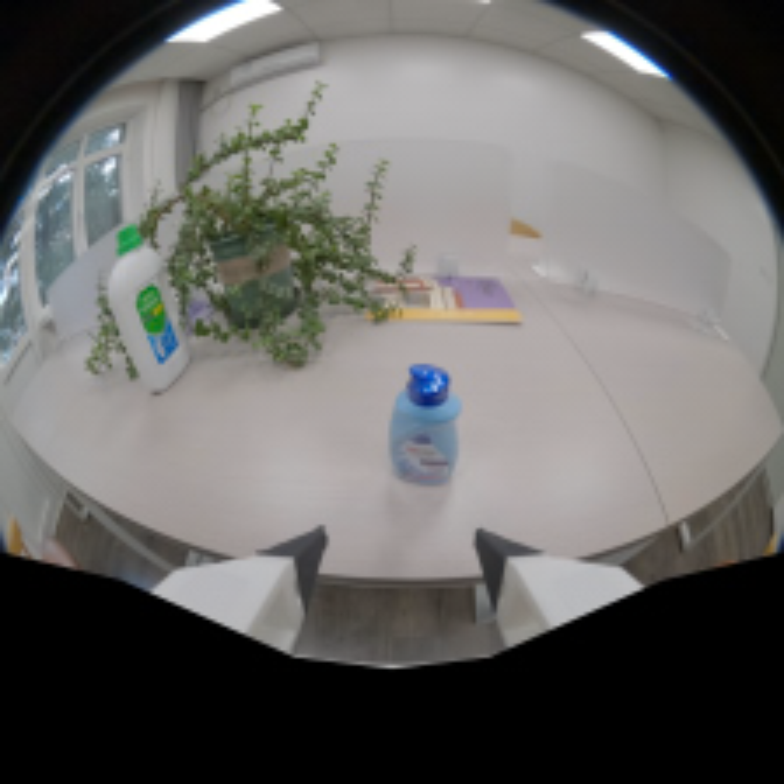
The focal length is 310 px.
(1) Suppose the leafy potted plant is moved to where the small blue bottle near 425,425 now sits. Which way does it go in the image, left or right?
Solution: Right
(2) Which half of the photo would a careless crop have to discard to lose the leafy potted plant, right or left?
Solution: Left
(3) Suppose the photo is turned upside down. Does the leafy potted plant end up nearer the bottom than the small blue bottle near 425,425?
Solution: Yes
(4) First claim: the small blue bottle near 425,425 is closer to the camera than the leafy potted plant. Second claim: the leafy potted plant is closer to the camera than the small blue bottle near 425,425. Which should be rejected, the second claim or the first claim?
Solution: The second claim
